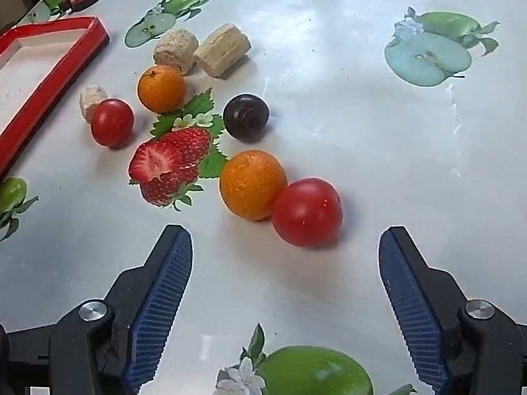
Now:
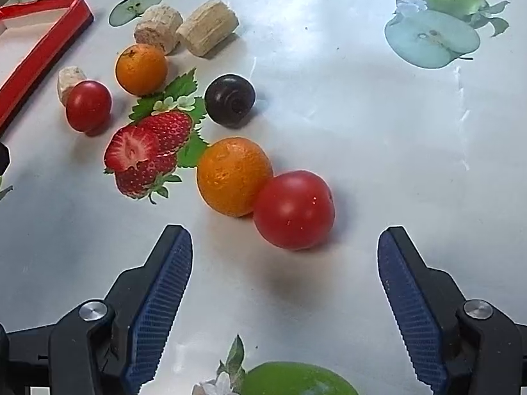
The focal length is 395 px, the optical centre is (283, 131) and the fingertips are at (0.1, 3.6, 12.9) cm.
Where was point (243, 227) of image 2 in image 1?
[261, 229]
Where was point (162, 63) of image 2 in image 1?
[181, 83]
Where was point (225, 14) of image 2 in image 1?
[238, 38]
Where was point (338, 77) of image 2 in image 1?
[343, 96]
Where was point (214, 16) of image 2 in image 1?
[229, 40]
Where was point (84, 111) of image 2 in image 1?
[109, 127]
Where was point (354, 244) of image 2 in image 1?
[361, 242]
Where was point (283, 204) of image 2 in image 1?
[297, 207]
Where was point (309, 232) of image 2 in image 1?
[321, 231]
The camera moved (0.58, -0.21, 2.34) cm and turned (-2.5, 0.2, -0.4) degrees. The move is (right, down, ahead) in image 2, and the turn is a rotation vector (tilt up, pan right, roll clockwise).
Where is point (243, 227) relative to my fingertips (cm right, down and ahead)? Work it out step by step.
In image 1: (261, 229)
Lens distortion: small
With the camera's turn undone = (261, 229) rotated by (2.5, -0.2, 0.4) degrees = (259, 211)
Parallax in x = 259 − 243 = 16 px
Pixels from centre = 259 − 283 = -24 px
Depth = (focal length × move right − pixels from centre × move ahead) / parallax = (395 × 0.58 − (-24) × 2.34) / 16 = (229.1 − (-56.16)) / 16 = 285.26 / 16 = 17.8 cm
Right of the camera = (x − centre x) × depth / focal length = (243 − 283) × 17.8 / 395 = -1.8 cm
Down from the camera = (y − centre y) × depth / focal length = (227 − 131) × 17.8 / 395 = 4.3 cm
Offset = (right, down, depth) − fingertips = (-1.8, 4.3, 17.8) − (0.1, 3.6, 12.9) = (-1.9, 0.7, 4.9) cm
Is that point where the fingertips would close? no
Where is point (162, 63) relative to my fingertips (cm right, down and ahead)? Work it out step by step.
In image 1: (181, 83)
Lens distortion: too large to triangulate
Depth by eye ≈ 24.1 cm
Right of the camera ≈ -7.7 cm
Down from the camera ≈ -4.4 cm
Offset = (right, down, depth) − fingertips = (-7.7, -4.4, 24.1) − (0.1, 3.6, 12.9) = (-7.8, -8.0, 11.2) cm
Is that point where the fingertips would close? no
